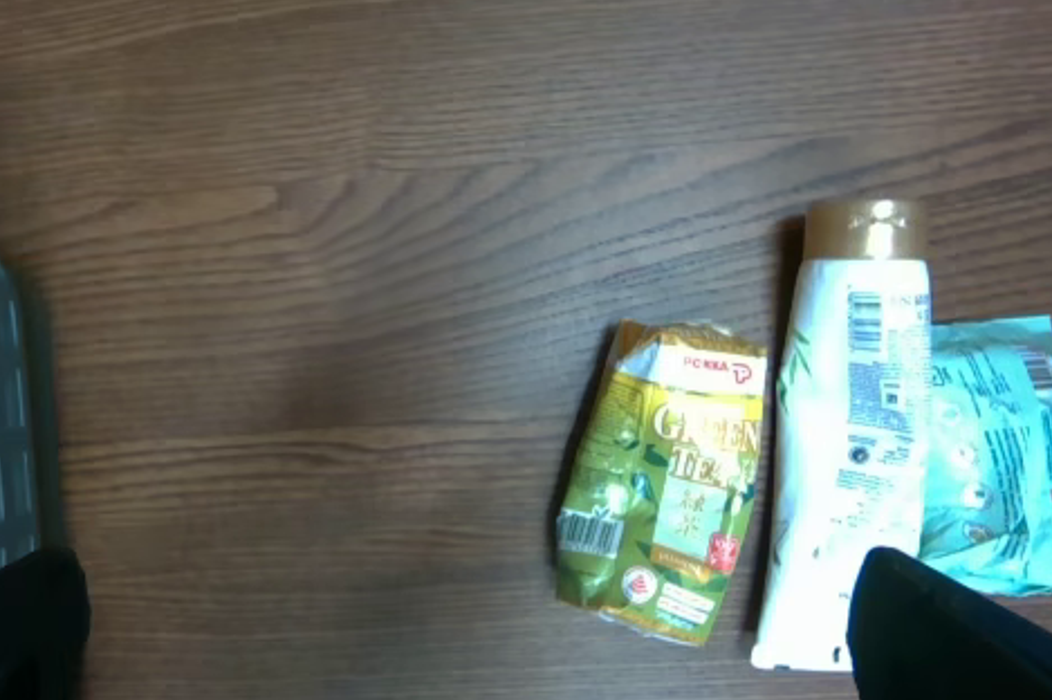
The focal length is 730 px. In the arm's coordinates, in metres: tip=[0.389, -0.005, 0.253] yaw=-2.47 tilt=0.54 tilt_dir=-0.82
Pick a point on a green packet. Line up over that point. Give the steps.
Green packet: pixel (656, 514)
Spot straight below the gripper: (476, 442)
Offset right in the image: about 0.078 m
Offset up in the image: about -0.027 m
Image right, in the arm's axes = (cos(yaw), sin(yaw)) = (cos(-2.47), sin(-2.47)) = (-0.783, -0.622)
Image up, in the arm's axes = (-sin(yaw), cos(yaw)) = (0.622, -0.783)
Move = offset right * image right + offset up * image up = 0.078 * (-0.783, -0.622) + (-0.027) * (0.622, -0.783) = (-0.078, -0.027) m
New position = tip + move = (0.389, -0.005) + (-0.078, -0.027) = (0.311, -0.032) m
Distance to move = sqrt((-0.078)^2 + (-0.027)^2) = 0.083 m
Lined up already (within 0.02 m)? 0.083 >= 0.02, so no
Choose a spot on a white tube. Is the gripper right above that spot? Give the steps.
White tube: pixel (853, 384)
Spot straight below the gripper: (476, 442)
Offset right in the image: about 0.160 m
Offset up in the image: about 0.029 m
Image right, in the arm's axes = (cos(yaw), sin(yaw)) = (cos(-2.47), sin(-2.47)) = (-0.783, -0.622)
Image up, in the arm's axes = (-sin(yaw), cos(yaw)) = (0.622, -0.783)
Move = offset right * image right + offset up * image up = 0.160 * (-0.783, -0.622) + 0.029 * (0.622, -0.783) = (-0.107, -0.122) m
New position = tip + move = (0.389, -0.005) + (-0.107, -0.122) = (0.282, -0.127) m
Distance to move = sqrt((-0.107)^2 + (-0.122)^2) = 0.162 m
Lined up (within 0.02 m)? 0.162 >= 0.02, so no
